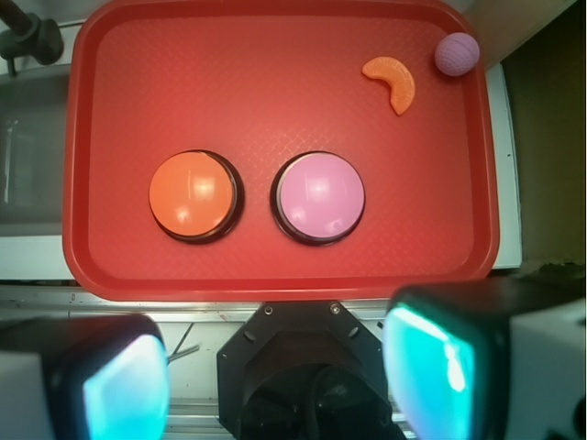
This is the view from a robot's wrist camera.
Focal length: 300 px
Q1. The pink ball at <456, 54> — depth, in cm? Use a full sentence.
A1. From the lens, the pink ball at <456, 54> is about 27.1 cm away.

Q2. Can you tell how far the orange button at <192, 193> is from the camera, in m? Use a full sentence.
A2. The orange button at <192, 193> appears at a camera distance of 0.260 m.

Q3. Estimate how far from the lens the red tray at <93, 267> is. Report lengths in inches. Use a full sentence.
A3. The red tray at <93, 267> lies at roughly 11.0 in from the camera.

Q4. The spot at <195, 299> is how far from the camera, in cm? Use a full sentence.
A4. Looking through the camera, the spot at <195, 299> is about 27.4 cm away.

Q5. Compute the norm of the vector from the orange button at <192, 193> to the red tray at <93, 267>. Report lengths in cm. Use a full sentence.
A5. Taking depth into account, the orange button at <192, 193> and the red tray at <93, 267> are 12.2 cm apart.

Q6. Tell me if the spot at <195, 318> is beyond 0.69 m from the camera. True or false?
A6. false

